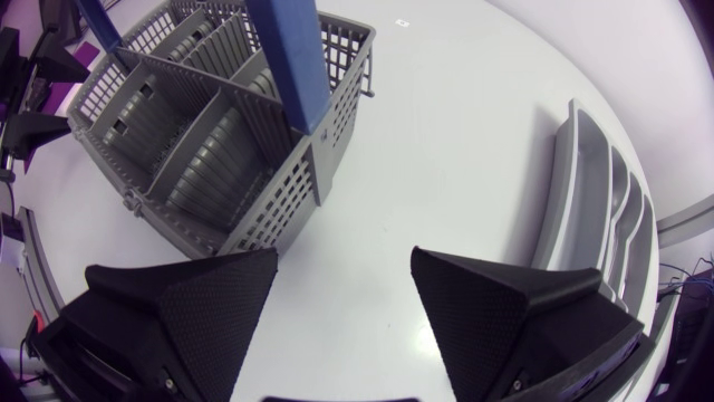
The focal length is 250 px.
- How far does the camera sit from pixel (463, 328) (centimetres)? Tell me briefly.
- It's roughly 6.4cm from the lens.
- How far does the camera sit from pixel (432, 292) (centimetres)? Tell me briefly.
- It's roughly 8.8cm from the lens.
- How far does the camera sit from pixel (144, 122) (centimetres)? Tell me briefly.
- It's roughly 18.2cm from the lens.
- How far does the camera sit from pixel (514, 255) (centimetres)? Tell me briefly.
- It's roughly 20.6cm from the lens.
- How far does the camera sit from pixel (433, 147) (centimetres)? Tell me briefly.
- It's roughly 23.9cm from the lens.
- How far does the camera sit from pixel (244, 347) (centimetres)? Tell me briefly.
- It's roughly 7.3cm from the lens.
- At what distance from the camera does pixel (456, 24) appear (centimetres)? Tell me briefly.
- The camera is 32.1cm from pixel (456, 24).
- So how far is pixel (244, 347) from pixel (144, 122) (centimetres)? Tell me briefly.
- I get 22.8cm.
